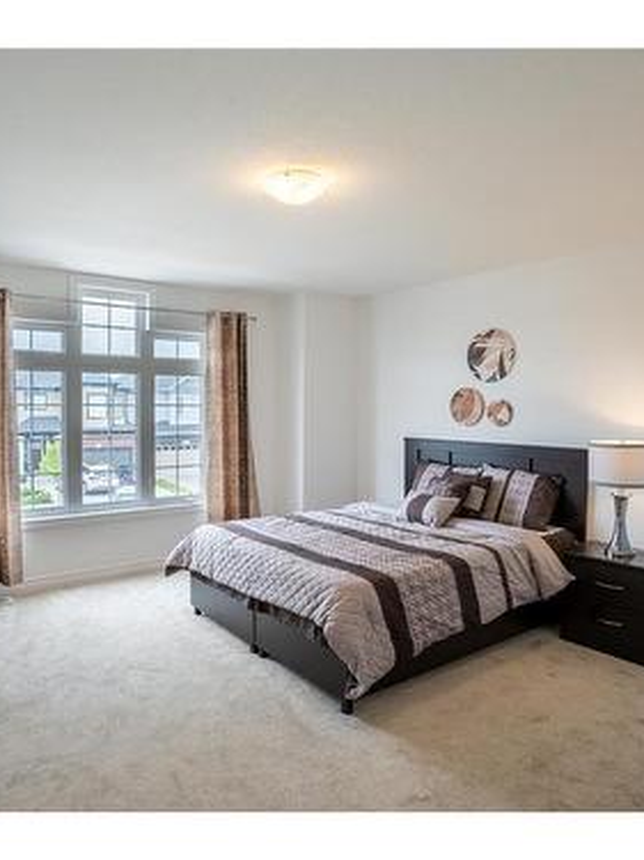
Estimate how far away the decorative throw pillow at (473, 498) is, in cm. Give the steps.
Edge pixels: (482, 474), (468, 517)
Physical span: about 31.6 cm
Apparent span = sqrt((482 - 468)^2 + (517 - 474)^2) = 45 px
Focal length: about 570 px
Depth = focal length * physical span / apparent span = 570 * 31.6 / 45 = 400.3 cm
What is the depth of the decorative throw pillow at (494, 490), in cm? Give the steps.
Edge pixels: (498, 467), (482, 519)
Physical span: about 37.7 cm
Apparent span = sqrt((498 - 482)^2 + (519 - 467)^2) = 54 px
Depth = focal length * physical span / apparent span = 570 * 37.7 / 54 = 397.9 cm
